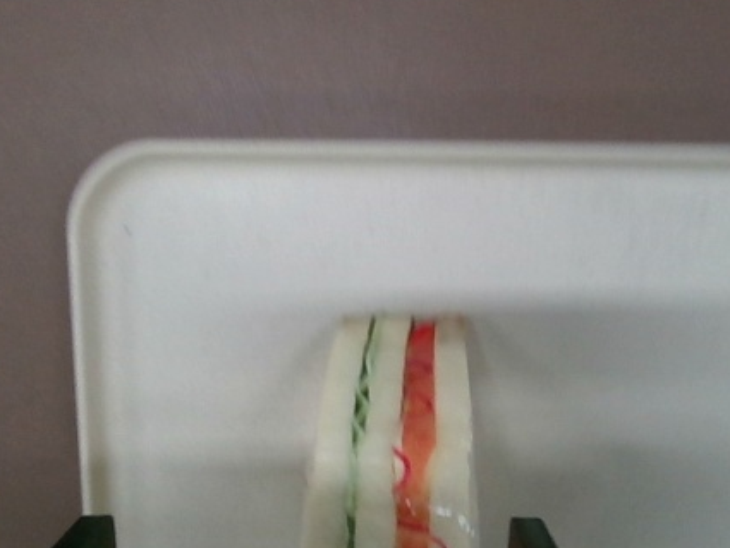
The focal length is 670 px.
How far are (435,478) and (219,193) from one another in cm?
13.3

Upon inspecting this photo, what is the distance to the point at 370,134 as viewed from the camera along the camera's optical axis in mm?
249

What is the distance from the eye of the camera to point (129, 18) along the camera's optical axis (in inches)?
9.90

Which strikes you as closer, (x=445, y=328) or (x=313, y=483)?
(x=313, y=483)

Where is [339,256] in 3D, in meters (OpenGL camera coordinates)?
(-0.010, 0.006, -0.250)

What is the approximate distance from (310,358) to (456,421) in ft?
0.24

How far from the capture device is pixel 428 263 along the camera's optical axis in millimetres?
249

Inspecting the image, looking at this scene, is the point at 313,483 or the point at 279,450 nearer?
the point at 313,483

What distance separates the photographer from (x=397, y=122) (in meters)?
0.25

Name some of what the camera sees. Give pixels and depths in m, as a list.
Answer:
- sandwich (389, 511): 0.178 m
- cream tray (200, 322): 0.255 m

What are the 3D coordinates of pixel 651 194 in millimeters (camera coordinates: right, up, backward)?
(104, 28, -242)

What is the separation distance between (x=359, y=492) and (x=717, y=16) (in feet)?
0.67

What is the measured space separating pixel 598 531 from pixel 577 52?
0.593ft

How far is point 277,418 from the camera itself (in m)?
0.26

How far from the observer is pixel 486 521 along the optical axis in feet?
0.84

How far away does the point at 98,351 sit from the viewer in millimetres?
257

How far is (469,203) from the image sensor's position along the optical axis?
0.25 meters

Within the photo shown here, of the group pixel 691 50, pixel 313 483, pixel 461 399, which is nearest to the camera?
pixel 313 483
